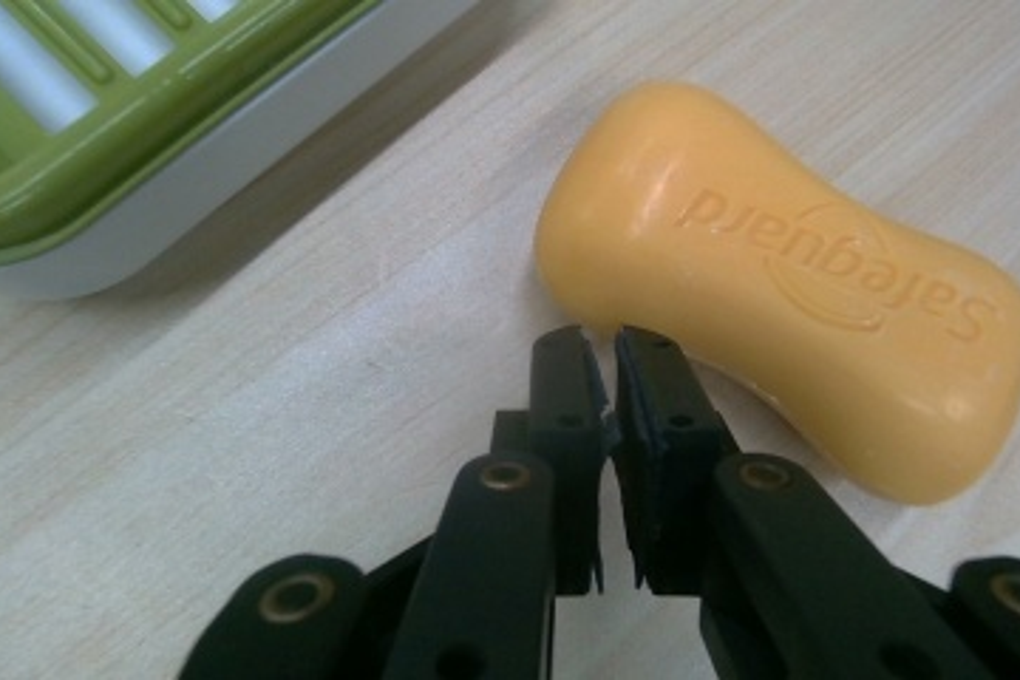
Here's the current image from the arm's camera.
How long is the orange soap bar in actual size?
About 8.7 centimetres

How far off is the orange soap bar from whoever took this picture?
About 10.2 centimetres

